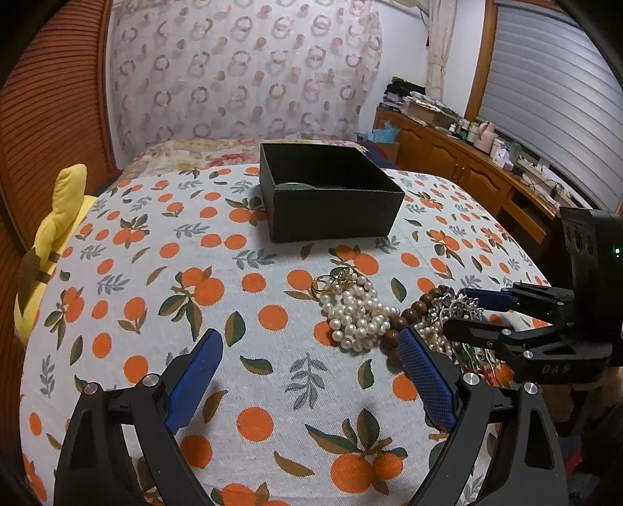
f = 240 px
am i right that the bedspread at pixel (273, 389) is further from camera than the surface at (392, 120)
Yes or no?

No.

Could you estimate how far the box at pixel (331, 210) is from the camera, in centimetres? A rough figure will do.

Approximately 21 cm.

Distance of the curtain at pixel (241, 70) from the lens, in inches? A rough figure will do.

Approximately 54 in.

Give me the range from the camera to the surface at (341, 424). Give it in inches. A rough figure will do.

Approximately 5 in.

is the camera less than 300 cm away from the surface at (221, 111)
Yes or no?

Yes.

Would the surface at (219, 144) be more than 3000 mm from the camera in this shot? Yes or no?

No.

